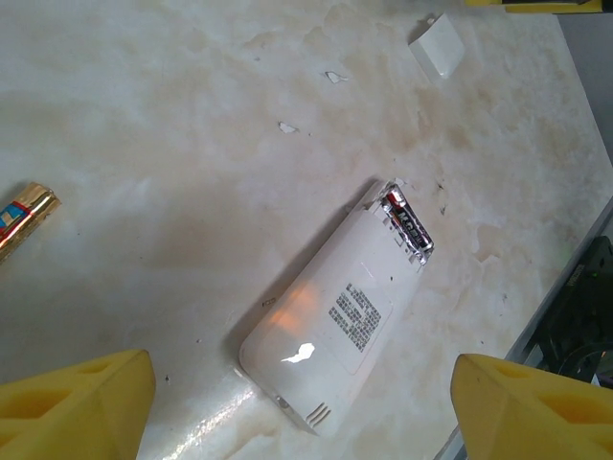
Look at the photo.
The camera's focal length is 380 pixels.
(1) Scanning the photo from the right edge inward, does the orange-gold battery at (x=21, y=216) show up earlier than the white remote control? Format: JSON
Solution: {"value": "no"}
(2) Sweeping the gripper from the image's left edge toward its right edge, which object does it meet first, the white remote control or the orange-gold battery at (x=21, y=216)? Format: JSON
Solution: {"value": "the orange-gold battery"}
(3) Scanning this photo from bottom to top, which of the white remote control or the orange-gold battery at (x=21, y=216) do you reach last? Format: JSON
Solution: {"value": "the orange-gold battery"}
(4) If objects in the photo were listed from top to bottom, which of the orange-gold battery at (x=21, y=216) or the white remote control would come earlier? Format: JSON
Solution: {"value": "the orange-gold battery"}
